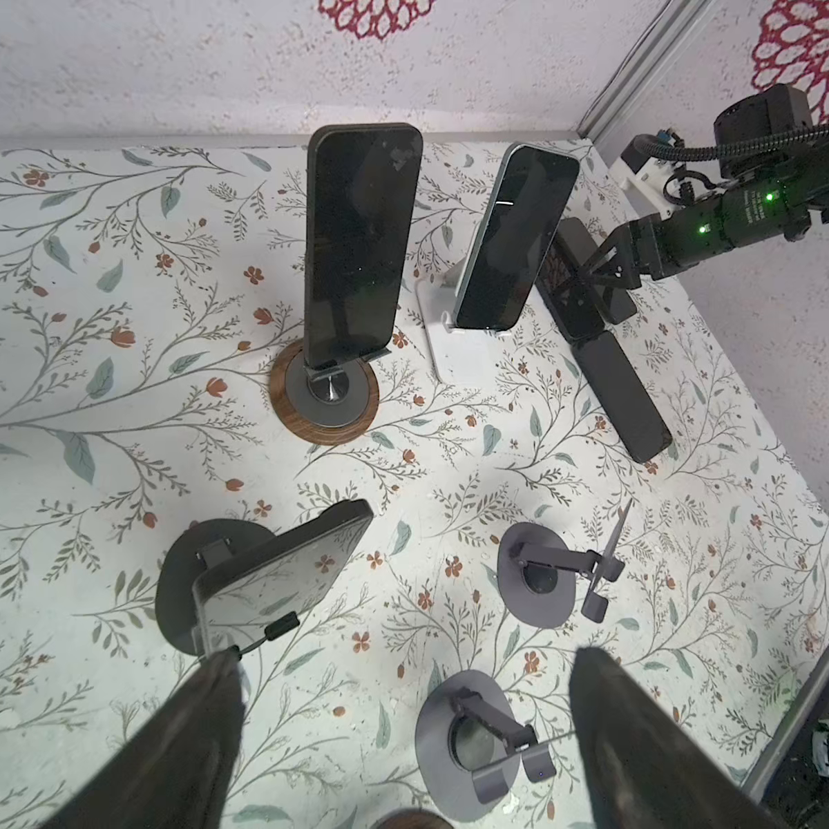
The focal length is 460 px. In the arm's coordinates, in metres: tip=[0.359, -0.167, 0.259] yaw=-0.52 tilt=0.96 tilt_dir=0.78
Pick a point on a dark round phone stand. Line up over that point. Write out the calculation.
Dark round phone stand: pixel (179, 602)
Where the gripper would land: (269, 659)
Gap right in the image ~ -0.060 m
Gap up in the image ~ 0.032 m
Image right, in the arm's axes = (cos(yaw), sin(yaw)) = (cos(-0.52), sin(-0.52)) = (0.868, -0.497)
Image up, in the arm's axes = (-sin(yaw), cos(yaw)) = (0.497, 0.868)
Move = gap right * image right + gap up * image up = -0.060 * (0.868, -0.497) + 0.032 * (0.497, 0.868) = (-0.036, 0.058) m
Target = tip + move = (0.359, -0.167) + (-0.036, 0.058) = (0.323, -0.109) m
Length of the move = sqrt((-0.036)**2 + 0.058**2) = 0.068 m
Lined up before moving (within 0.02 m)? 0.068 >= 0.02, so no
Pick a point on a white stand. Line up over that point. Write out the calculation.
White stand: pixel (464, 349)
Where the gripper would land: (269, 659)
Gap right in the image ~ 0.157 m
Gap up in the image ~ 0.259 m
Image right, in the arm's axes = (cos(yaw), sin(yaw)) = (cos(-0.52), sin(-0.52)) = (0.868, -0.497)
Image up, in the arm's axes = (-sin(yaw), cos(yaw)) = (0.497, 0.868)
Move = gap right * image right + gap up * image up = 0.157 * (0.868, -0.497) + 0.259 * (0.497, 0.868) = (0.265, 0.147) m
Target = tip + move = (0.359, -0.167) + (0.265, 0.147) = (0.624, -0.020) m
Length of the move = sqrt(0.265**2 + 0.147**2) = 0.303 m
Lined up before moving (within 0.02 m)? 0.303 >= 0.02, so no
